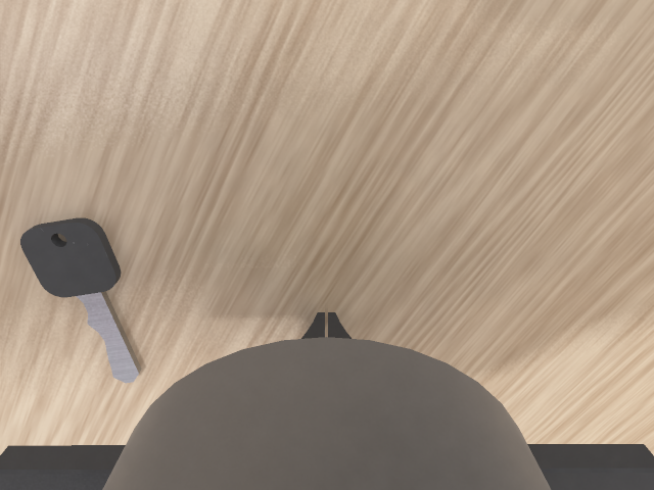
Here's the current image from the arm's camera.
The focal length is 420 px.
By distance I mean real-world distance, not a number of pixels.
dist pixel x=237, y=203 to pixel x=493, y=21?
approx. 7.5 cm

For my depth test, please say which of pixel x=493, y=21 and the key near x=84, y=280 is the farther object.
the key near x=84, y=280

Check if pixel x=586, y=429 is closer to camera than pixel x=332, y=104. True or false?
false

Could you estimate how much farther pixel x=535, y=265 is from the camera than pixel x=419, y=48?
approx. 2.6 cm

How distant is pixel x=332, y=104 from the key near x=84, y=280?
approx. 8.3 cm

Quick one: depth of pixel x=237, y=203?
approx. 11.1 cm

